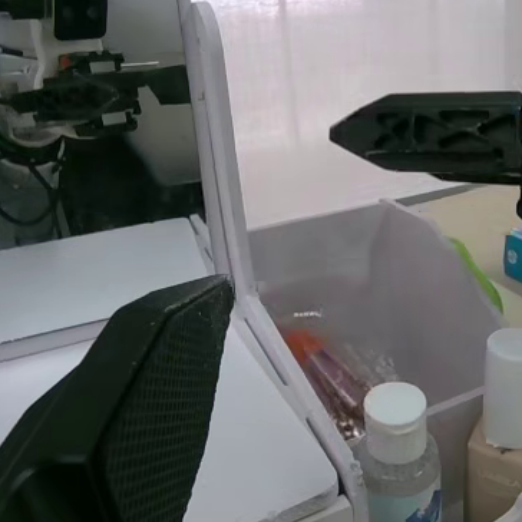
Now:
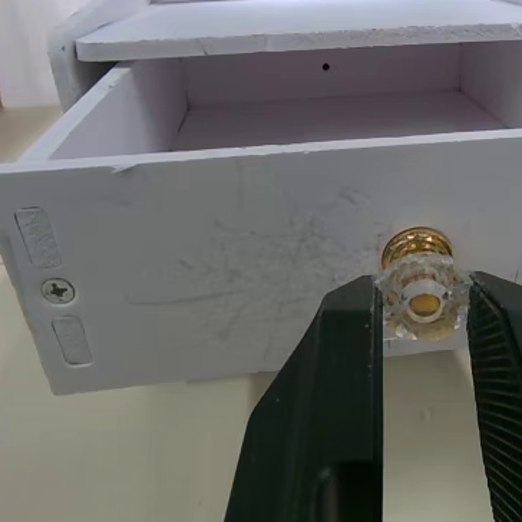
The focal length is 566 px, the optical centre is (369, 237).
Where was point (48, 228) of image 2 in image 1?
out of view
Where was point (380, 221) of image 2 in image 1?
out of view
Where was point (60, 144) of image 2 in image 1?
out of view
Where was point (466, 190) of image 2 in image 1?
out of view
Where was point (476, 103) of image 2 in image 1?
hidden
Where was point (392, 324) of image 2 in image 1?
out of view
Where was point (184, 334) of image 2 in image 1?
out of view
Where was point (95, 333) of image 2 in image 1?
out of view
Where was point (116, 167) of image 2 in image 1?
out of view
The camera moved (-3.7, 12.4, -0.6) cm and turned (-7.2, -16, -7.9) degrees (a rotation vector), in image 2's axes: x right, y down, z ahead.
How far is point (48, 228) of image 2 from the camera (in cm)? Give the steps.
Same point in image 1: out of view, so can't triangulate
Depth ~ 9.9 cm
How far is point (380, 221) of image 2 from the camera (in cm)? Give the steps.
Same point in image 1: out of view, so can't triangulate
Depth ~ 10.7 cm
